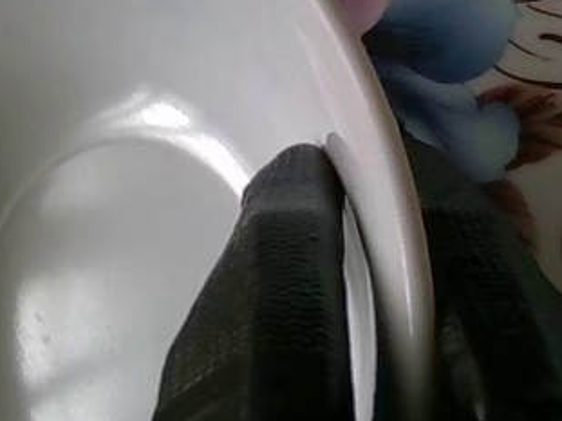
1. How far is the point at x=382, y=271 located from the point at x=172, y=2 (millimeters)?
60 mm
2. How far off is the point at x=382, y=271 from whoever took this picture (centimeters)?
7.0 cm
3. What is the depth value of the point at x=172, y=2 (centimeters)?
10.9 cm
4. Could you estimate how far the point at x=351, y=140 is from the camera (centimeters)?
7.6 cm
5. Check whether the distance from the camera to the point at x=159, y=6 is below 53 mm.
No
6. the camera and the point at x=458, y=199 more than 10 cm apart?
No
